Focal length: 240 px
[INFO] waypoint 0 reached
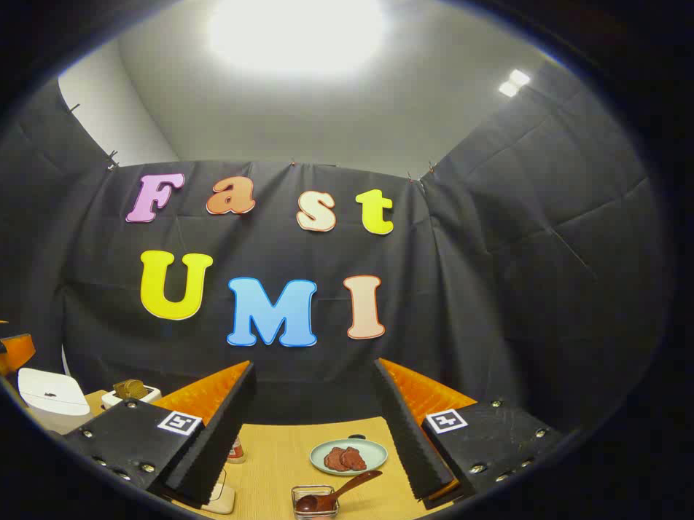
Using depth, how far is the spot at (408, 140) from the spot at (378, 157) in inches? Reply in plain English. ~17 inches
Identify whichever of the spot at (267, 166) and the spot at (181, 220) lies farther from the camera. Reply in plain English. The spot at (267, 166), it's more distant.
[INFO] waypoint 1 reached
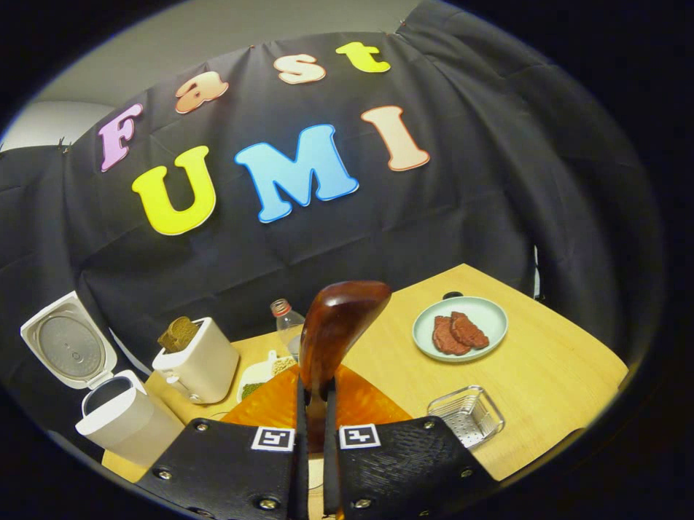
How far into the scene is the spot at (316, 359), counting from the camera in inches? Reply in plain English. The camera is 4 inches from the spot at (316, 359).
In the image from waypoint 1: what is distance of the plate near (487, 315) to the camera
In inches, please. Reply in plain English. Maybe 17 inches.
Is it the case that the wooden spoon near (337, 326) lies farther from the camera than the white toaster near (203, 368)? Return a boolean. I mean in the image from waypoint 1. false
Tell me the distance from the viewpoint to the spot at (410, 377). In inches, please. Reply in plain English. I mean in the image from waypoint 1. Somewhere near 15 inches.
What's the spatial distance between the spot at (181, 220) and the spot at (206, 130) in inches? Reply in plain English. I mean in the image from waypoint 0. ~75 inches
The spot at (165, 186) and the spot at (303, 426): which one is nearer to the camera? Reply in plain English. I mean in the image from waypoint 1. Looks like the spot at (303, 426).
